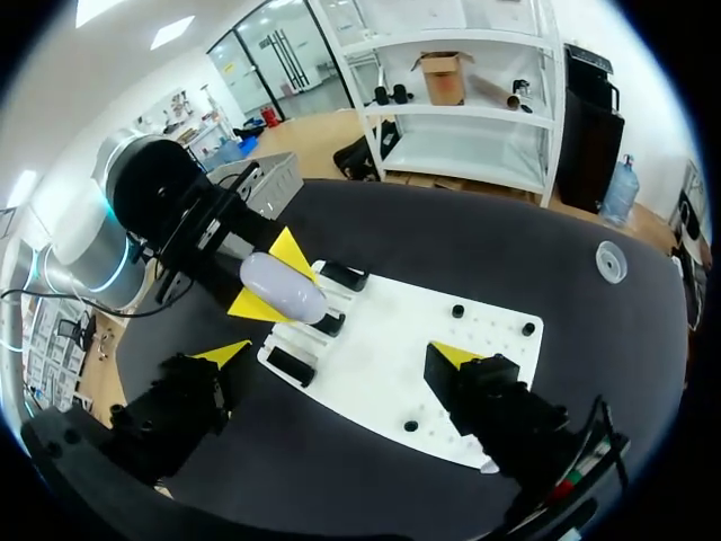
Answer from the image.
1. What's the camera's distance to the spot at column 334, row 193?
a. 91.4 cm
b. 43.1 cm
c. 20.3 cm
b. 43.1 cm
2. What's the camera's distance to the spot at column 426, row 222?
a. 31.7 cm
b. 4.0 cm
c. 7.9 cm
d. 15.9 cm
a. 31.7 cm
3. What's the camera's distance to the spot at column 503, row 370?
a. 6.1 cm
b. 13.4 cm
a. 6.1 cm
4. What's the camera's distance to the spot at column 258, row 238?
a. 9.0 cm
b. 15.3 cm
b. 15.3 cm
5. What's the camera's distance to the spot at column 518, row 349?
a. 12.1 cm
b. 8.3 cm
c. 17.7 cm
c. 17.7 cm
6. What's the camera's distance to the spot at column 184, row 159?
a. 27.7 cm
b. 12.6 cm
b. 12.6 cm
